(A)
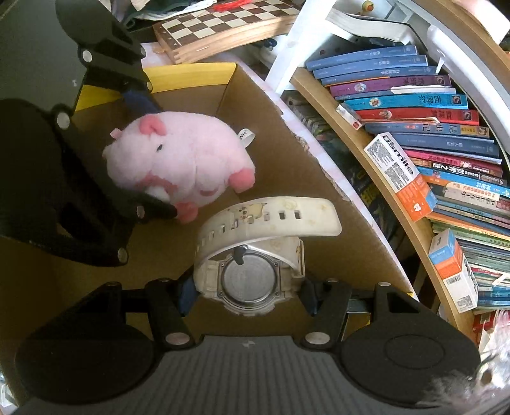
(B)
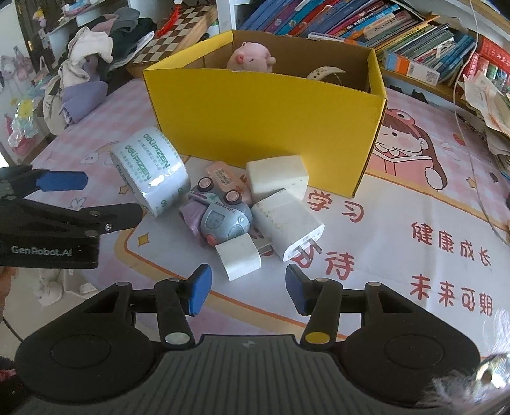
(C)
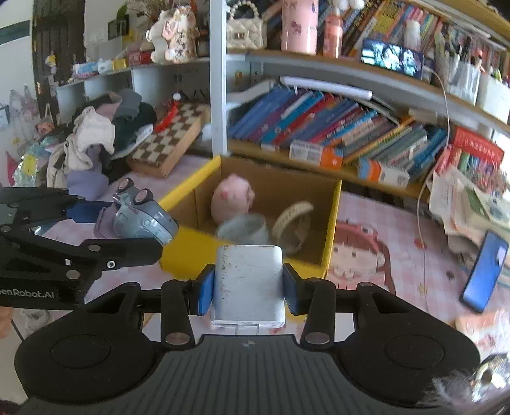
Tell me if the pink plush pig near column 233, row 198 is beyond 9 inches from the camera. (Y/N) Y.
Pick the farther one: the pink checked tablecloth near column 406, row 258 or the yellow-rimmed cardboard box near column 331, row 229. The pink checked tablecloth.
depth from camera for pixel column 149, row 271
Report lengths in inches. Around 14.3 inches.
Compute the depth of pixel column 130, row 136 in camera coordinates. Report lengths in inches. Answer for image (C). Around 25.4 inches.
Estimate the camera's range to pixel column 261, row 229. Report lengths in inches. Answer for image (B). Around 7.9 inches.
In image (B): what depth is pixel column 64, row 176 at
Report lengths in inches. Around 6.8 inches.
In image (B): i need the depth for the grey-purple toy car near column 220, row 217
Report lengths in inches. Around 7.3 inches.
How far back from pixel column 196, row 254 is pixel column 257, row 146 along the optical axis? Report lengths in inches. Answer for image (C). Around 15.5 inches.
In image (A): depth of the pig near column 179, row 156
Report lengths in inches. Around 5.2 inches.
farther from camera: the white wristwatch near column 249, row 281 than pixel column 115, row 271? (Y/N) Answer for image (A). N.
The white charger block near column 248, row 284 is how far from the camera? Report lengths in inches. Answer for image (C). Around 5.1 inches.
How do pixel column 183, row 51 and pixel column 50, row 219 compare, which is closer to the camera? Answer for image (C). Pixel column 50, row 219.
